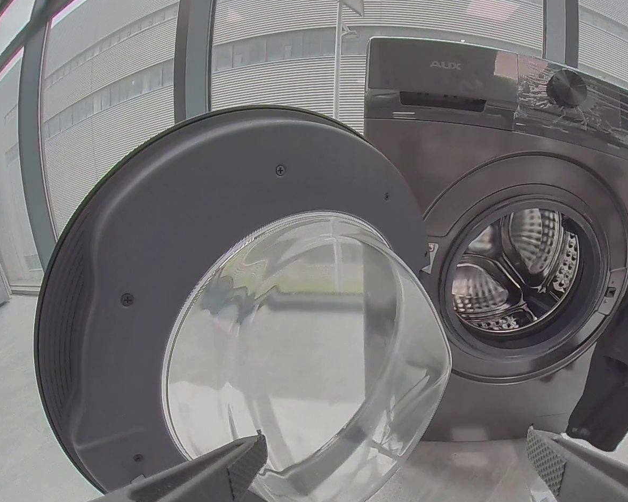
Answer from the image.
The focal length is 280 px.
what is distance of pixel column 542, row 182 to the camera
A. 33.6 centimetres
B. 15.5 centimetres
A

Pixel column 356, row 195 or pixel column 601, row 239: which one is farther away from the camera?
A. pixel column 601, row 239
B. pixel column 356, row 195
A

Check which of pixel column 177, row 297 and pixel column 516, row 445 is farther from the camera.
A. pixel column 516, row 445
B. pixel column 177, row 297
A

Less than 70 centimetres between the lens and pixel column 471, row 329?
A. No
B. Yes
B

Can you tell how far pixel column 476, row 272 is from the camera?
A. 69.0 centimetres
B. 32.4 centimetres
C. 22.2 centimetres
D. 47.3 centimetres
A

